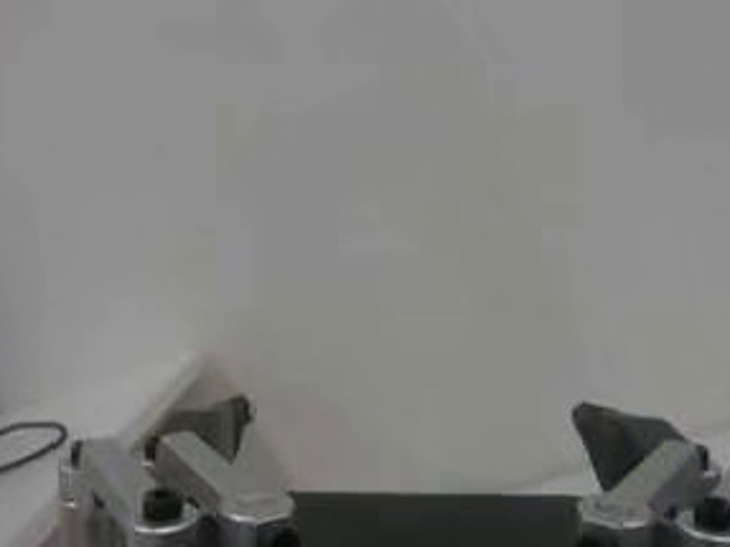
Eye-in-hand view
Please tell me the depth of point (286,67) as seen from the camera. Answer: Approximately 69 cm.
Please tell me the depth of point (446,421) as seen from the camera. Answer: Approximately 74 cm.
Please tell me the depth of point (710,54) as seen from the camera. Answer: Approximately 62 cm.
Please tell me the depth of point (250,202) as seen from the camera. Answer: Approximately 72 cm.
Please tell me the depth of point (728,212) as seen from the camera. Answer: Approximately 65 cm.
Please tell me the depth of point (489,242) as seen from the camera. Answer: Approximately 69 cm.
